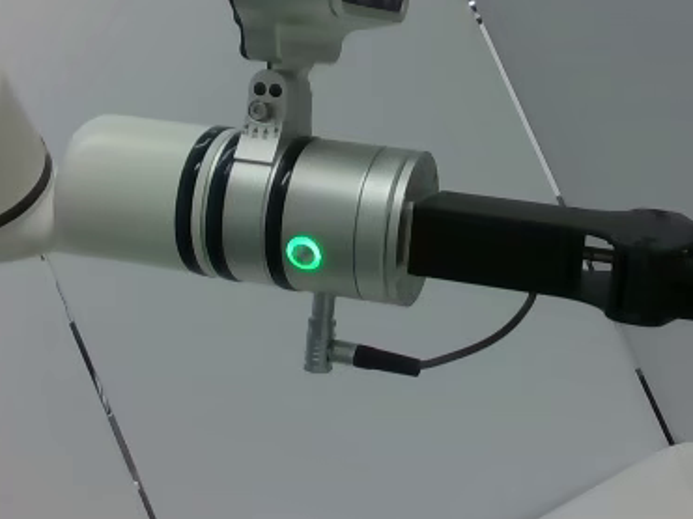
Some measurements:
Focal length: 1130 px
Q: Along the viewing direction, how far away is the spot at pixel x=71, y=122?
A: Around 85.8 cm.
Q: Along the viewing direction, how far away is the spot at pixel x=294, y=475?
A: Around 86.4 cm.
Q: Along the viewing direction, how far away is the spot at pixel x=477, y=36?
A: Around 94.1 cm.
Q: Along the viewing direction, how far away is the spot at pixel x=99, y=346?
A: Around 84.4 cm.
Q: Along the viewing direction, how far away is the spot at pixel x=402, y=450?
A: Around 88.4 cm.
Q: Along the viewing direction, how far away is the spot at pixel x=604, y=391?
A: Around 92.7 cm.
